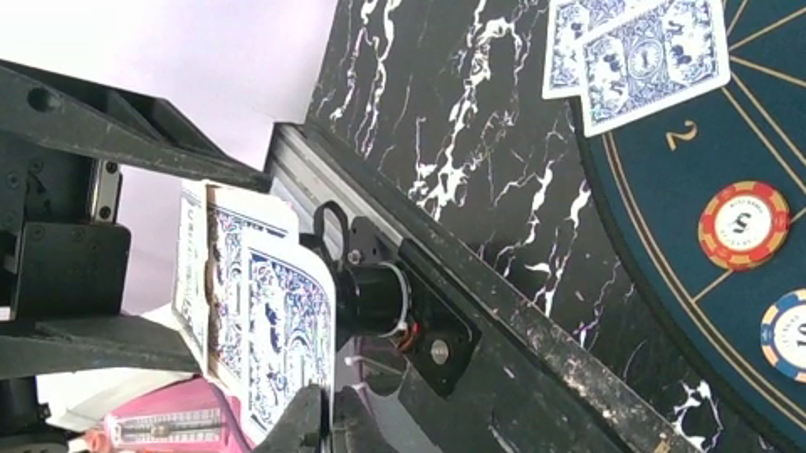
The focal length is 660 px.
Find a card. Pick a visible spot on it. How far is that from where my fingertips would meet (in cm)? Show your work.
Where the fingertips would meet: at (326, 403), depth ≈ 14.9 cm
Card: at (659, 56), depth ≈ 36.2 cm
Ahead = object depth - fingertip depth = 36.2 - 14.9 = 21.3 cm
Right of the fingertips ≈ 18.2 cm
Down from the fingertips ≈ -16.4 cm
Total distance = √(ahead² + right² + down²) = √(21.3² + 18.2² + (-16.4)²) = 32.5 cm
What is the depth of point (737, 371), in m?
0.332
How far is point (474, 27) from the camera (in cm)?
49.7
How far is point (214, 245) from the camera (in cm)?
21.1
